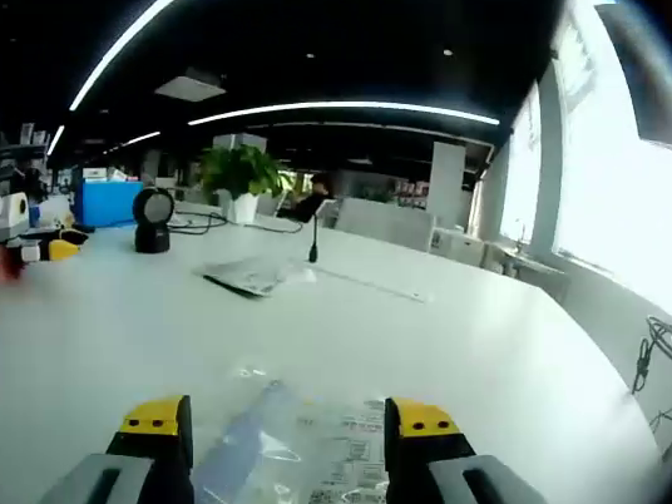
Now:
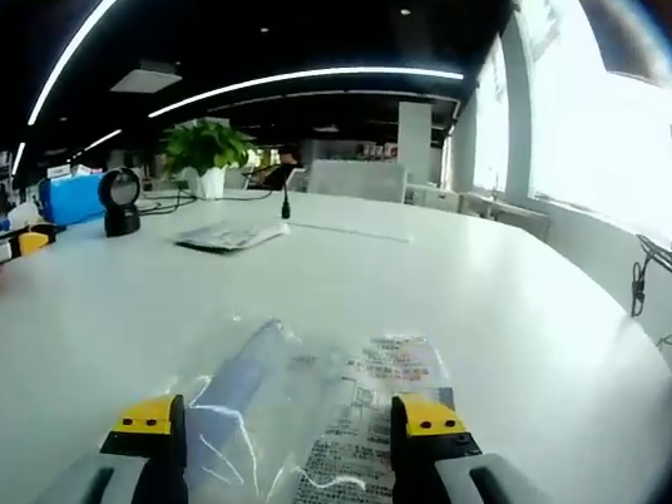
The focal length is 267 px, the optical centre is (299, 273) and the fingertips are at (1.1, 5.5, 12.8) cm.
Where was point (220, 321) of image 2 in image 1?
[234, 371]
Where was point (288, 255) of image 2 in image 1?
[310, 307]
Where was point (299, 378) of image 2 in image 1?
[301, 439]
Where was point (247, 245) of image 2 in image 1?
[272, 291]
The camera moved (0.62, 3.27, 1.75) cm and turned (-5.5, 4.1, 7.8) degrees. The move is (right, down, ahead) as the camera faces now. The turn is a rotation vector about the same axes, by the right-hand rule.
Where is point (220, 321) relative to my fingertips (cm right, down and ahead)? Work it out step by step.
Match in image 1: (234, 371)
Lens distortion: too large to triangulate
Estimated depth ≈ 19.7 cm
Right of the camera ≈ -6.1 cm
Down from the camera ≈ 3.7 cm
From the fingertips = (right, down, depth) - fingertips = (-6.1, 3.7, 19.7) - (1.1, 5.5, 12.8) = (-7.2, -1.8, 6.9) cm
Between the fingers? no
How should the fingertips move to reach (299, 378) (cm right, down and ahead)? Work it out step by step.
Match in image 1: (301, 439)
Lens distortion: too large to triangulate
Estimated depth ≈ 13.6 cm
Right of the camera ≈ 0.0 cm
Down from the camera ≈ 5.6 cm
From the fingertips = (right, down, depth) - fingertips = (0.0, 5.6, 13.6) - (1.1, 5.5, 12.8) = (-1.1, 0.1, 0.8) cm
Between the fingers? maybe
